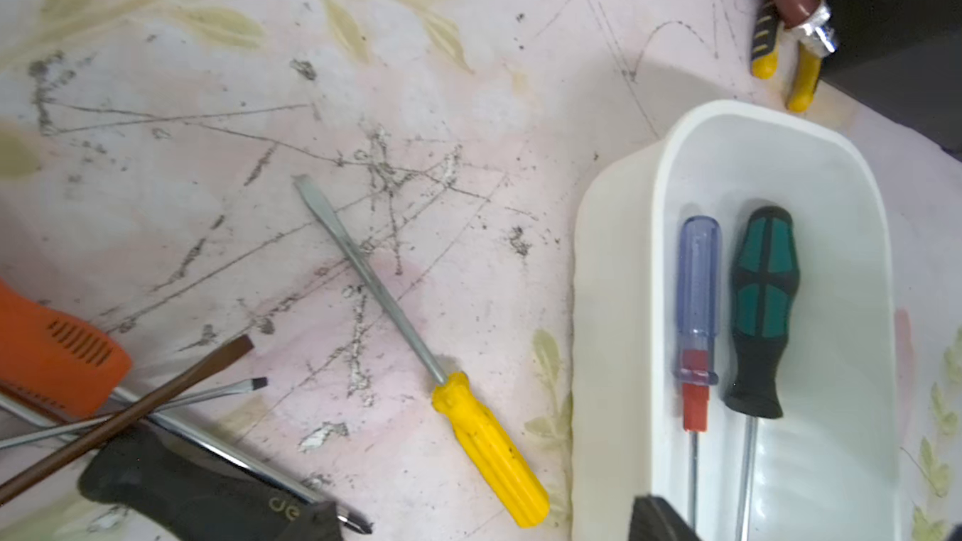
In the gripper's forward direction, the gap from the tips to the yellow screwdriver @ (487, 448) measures 3.0in.
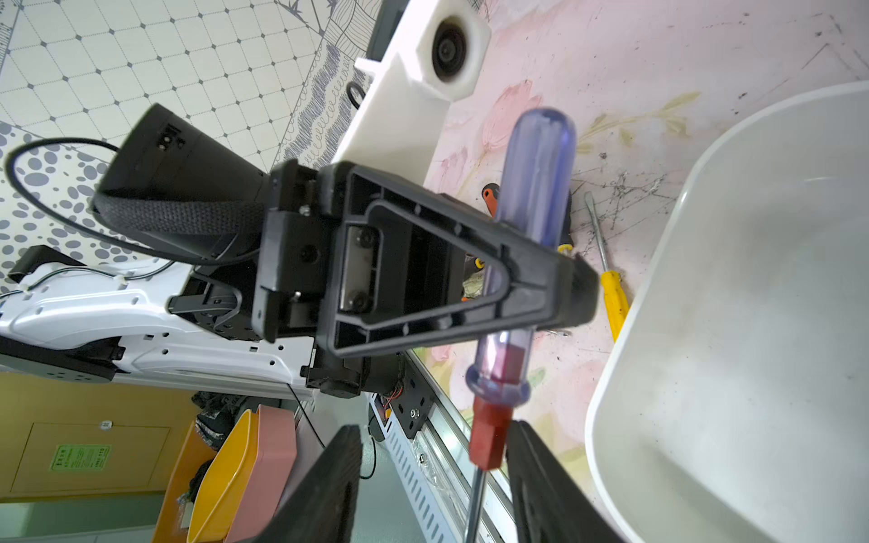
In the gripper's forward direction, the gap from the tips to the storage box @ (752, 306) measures 4.2in.
